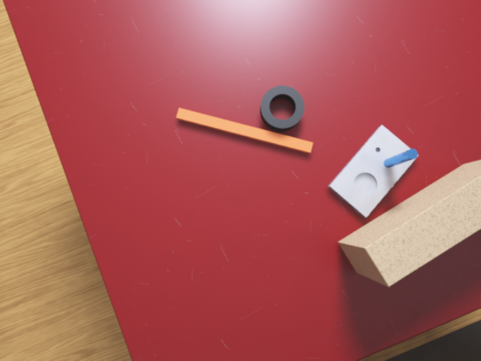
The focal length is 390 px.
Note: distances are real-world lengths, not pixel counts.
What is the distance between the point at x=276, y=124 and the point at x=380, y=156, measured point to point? About 13.2 cm
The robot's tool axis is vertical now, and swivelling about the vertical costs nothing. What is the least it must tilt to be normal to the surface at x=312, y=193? About 0 degrees
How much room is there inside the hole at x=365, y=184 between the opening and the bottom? About 0.5 cm
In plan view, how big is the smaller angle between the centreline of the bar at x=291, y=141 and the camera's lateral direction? About 15 degrees
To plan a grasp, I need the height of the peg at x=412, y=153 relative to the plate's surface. About 6.7 cm
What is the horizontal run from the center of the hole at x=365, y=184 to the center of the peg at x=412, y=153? About 3.8 cm
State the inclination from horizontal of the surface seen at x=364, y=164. About 0 degrees
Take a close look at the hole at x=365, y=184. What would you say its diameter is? About 2.9 cm
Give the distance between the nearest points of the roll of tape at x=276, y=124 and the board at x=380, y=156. About 7.9 cm
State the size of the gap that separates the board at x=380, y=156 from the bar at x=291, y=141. About 4.4 cm
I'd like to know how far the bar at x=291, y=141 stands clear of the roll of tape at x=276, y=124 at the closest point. About 0.4 cm
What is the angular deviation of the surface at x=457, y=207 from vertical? About 90 degrees
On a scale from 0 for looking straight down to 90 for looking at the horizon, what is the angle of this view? About 6 degrees
